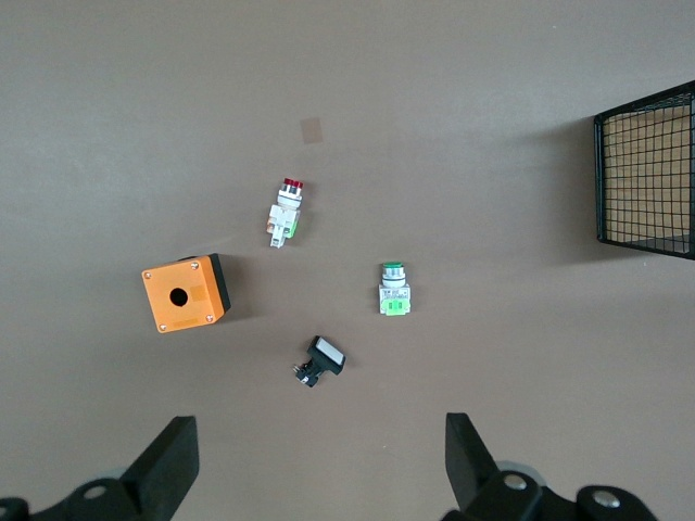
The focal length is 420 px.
- How big is the sideways gap from the hand to the orange box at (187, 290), and which way? Answer in meters.
- 0.179 m to the left.
- How far does the arm still need to advance before the fingertips are even with the orange box? Answer in meters.
- About 0.321 m.
